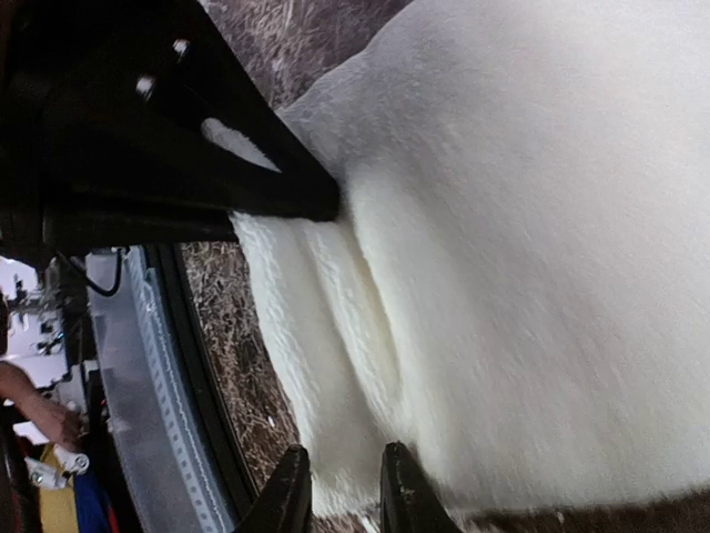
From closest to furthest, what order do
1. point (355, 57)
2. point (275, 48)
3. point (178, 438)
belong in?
point (355, 57) → point (275, 48) → point (178, 438)

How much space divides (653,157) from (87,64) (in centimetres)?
10.7

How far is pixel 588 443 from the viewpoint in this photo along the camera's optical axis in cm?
6.5

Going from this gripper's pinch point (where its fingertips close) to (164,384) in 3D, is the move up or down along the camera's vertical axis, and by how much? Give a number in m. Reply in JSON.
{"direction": "down", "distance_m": 0.039}

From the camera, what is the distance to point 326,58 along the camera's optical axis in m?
0.131

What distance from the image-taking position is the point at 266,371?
0.527 feet

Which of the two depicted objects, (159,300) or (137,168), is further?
(159,300)

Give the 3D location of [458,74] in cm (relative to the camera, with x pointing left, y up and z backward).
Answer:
(-3.0, 5.1, -8.9)

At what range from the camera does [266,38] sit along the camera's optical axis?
0.533 ft

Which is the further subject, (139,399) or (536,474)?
(139,399)

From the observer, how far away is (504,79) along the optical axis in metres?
0.079

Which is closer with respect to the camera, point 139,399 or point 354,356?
point 354,356

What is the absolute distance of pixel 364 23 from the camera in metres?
0.116

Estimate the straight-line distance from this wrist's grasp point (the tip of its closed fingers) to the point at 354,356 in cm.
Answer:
2.9

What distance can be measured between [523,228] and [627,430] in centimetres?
5.1

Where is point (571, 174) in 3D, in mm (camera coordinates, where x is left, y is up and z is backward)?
(-47, 19, -68)

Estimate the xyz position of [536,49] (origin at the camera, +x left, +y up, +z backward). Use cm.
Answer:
(-4.5, 5.1, -7.2)

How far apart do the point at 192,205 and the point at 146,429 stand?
0.344 m

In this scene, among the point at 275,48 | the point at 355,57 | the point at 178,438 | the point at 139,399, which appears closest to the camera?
the point at 355,57

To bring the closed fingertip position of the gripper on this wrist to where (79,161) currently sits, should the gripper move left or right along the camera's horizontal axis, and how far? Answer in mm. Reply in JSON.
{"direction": "left", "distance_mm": 51}

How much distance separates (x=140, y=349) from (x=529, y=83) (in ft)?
1.175

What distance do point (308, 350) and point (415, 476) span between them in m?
0.043

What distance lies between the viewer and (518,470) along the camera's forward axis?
0.076m

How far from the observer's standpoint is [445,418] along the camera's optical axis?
89 mm

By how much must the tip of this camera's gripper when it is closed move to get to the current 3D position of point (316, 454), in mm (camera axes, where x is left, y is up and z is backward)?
(8, 1, -2)

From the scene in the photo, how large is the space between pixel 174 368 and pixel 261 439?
115mm

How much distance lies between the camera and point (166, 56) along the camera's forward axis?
7.7 cm
